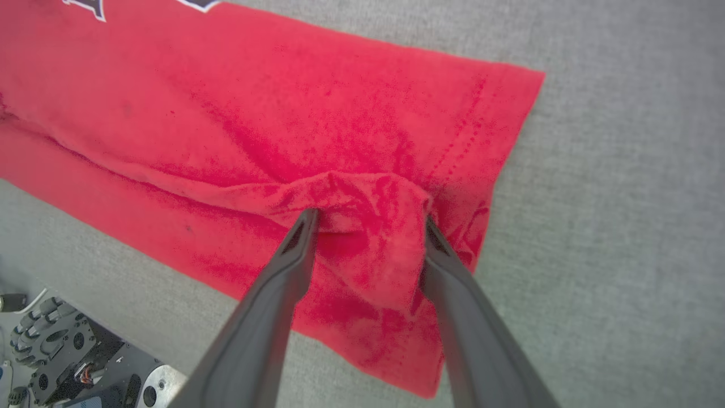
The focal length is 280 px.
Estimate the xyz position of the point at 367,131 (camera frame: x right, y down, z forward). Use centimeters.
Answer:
(0.3, -2.9, 11.4)

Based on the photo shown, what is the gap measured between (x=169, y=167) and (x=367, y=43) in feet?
0.377

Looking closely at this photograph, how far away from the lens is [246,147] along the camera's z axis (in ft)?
0.424

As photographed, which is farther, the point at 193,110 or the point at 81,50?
the point at 81,50

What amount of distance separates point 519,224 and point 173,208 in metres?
0.160

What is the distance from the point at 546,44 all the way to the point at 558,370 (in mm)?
123

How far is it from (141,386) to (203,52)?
48.8 centimetres

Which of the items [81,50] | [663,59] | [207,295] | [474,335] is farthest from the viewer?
[81,50]

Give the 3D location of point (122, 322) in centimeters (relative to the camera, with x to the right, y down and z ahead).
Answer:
(-14.3, 7.4, 15.9)

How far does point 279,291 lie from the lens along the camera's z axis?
73 millimetres

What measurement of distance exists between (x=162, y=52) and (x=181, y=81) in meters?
0.024

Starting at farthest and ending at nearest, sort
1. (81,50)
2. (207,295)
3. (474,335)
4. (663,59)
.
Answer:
1. (81,50)
2. (207,295)
3. (663,59)
4. (474,335)

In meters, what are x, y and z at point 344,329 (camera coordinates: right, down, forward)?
(-0.007, 0.054, 0.115)

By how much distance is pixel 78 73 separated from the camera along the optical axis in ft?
0.526

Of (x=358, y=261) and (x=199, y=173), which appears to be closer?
(x=358, y=261)

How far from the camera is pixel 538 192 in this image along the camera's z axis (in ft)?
0.331

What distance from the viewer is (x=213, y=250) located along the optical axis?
13.4 cm

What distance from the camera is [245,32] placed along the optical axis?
13.3cm

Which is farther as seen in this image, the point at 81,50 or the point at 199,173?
the point at 81,50

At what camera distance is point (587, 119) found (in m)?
0.099

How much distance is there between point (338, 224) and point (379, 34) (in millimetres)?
84

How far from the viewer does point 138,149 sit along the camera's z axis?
14.5 cm

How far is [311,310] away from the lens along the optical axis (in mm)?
119
